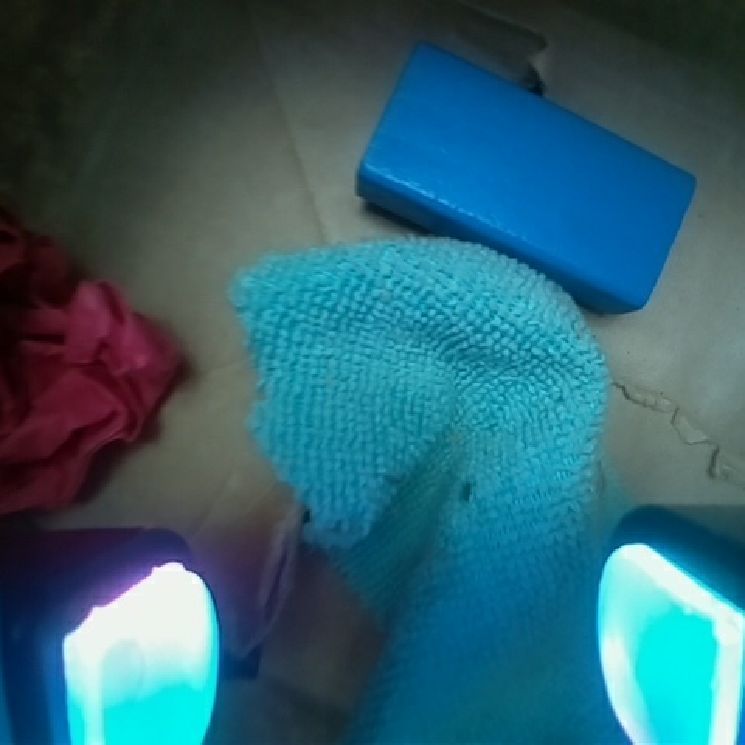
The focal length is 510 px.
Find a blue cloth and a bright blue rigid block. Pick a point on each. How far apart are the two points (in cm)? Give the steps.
Blue cloth: pixel (433, 421), depth ≈ 10.0 cm
Bright blue rigid block: pixel (528, 173), depth ≈ 9.7 cm
Offset across the image ≈ 5.1 cm
Depth offset = 10.0 - 9.7 = 0.3 cm
Total distance = √(offset across the image² + depth offset²) = √(5.1² + 0.3²) = 5.1 cm
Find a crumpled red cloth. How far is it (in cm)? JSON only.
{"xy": [24, 374], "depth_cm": 9.4}
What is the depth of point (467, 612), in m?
0.091
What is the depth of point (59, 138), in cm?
11.6
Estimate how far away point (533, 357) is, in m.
0.096
